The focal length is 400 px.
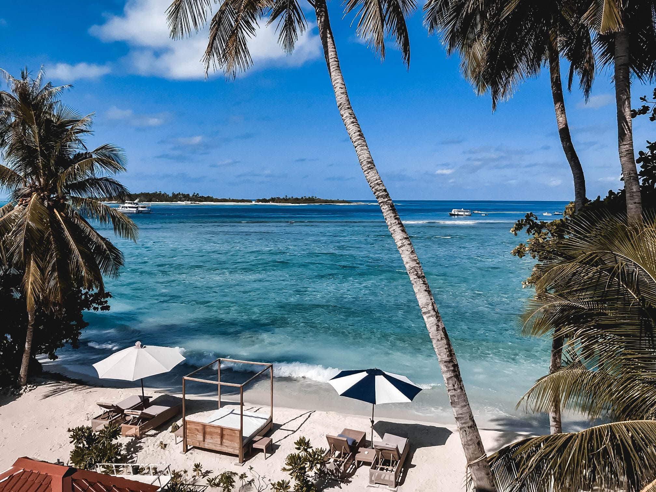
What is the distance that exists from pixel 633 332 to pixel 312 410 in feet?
27.5

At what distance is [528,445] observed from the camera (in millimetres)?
3844

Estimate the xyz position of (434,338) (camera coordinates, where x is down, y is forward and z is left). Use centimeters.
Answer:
(113, 488, -130)

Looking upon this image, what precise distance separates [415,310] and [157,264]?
87.7ft

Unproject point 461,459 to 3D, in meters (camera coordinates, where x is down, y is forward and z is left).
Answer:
(4.36, 8.19, -2.72)

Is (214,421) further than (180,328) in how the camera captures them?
No

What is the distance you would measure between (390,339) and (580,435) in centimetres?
1440

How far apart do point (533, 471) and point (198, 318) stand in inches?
783

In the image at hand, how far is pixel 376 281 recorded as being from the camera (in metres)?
29.6

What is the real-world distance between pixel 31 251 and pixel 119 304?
1659 centimetres

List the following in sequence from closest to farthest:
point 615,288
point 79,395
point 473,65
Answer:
1. point 615,288
2. point 473,65
3. point 79,395

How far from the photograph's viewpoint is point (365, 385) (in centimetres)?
845

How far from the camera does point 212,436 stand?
8.22m

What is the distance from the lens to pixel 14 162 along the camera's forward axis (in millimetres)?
10117

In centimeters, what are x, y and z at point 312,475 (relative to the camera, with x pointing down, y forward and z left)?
(440, 770, 29)

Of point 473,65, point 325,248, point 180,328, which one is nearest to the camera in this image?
point 473,65

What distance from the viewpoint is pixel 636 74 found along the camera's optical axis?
8.17m

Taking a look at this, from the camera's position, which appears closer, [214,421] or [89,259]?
[214,421]

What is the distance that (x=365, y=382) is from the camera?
8523mm

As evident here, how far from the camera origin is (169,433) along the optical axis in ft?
30.0

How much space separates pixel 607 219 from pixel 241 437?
730 cm

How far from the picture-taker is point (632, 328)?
14.2 feet

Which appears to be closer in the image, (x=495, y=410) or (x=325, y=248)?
(x=495, y=410)
